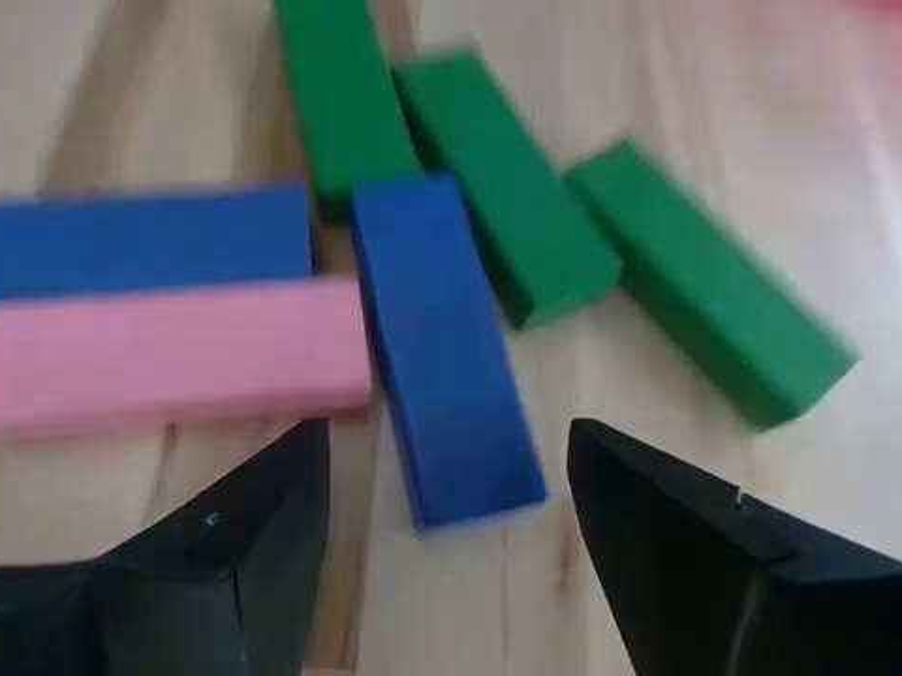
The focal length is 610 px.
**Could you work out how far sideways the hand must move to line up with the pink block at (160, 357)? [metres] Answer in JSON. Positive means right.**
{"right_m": -0.058}

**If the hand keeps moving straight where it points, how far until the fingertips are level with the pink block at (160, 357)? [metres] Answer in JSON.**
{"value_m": 0.013}

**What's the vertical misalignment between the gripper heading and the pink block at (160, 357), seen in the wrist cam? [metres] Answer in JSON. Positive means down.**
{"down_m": -0.011}

